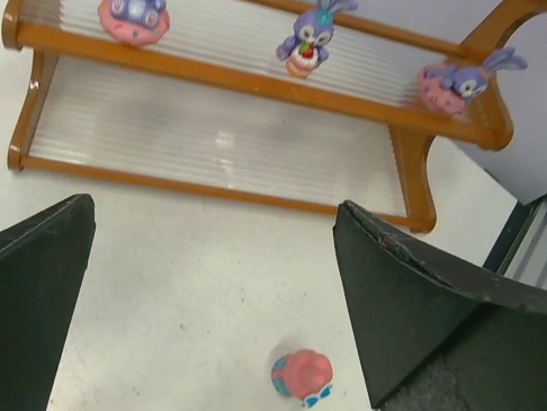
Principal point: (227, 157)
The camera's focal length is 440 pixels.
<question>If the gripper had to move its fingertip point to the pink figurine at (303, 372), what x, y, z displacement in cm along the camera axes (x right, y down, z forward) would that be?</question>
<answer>[7.2, 17.2, 23.7]</answer>
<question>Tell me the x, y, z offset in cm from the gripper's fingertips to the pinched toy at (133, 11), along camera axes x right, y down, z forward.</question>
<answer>[-7.4, -13.9, 22.2]</answer>
